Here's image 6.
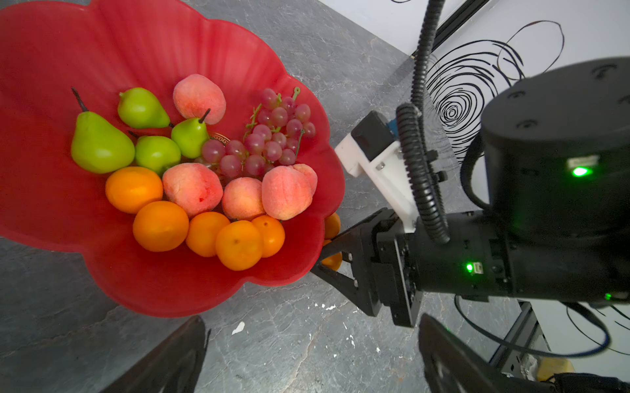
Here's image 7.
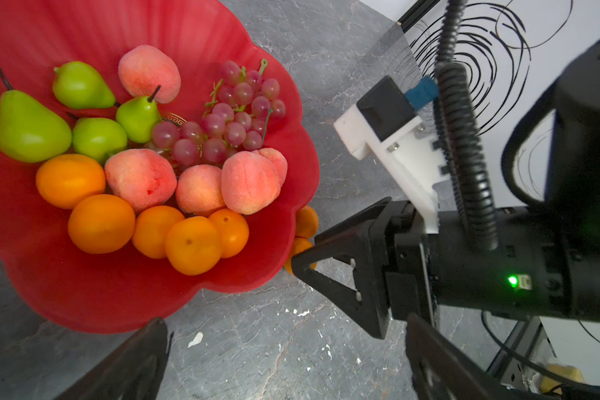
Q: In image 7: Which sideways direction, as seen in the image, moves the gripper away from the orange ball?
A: Right.
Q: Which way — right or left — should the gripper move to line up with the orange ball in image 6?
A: Left.
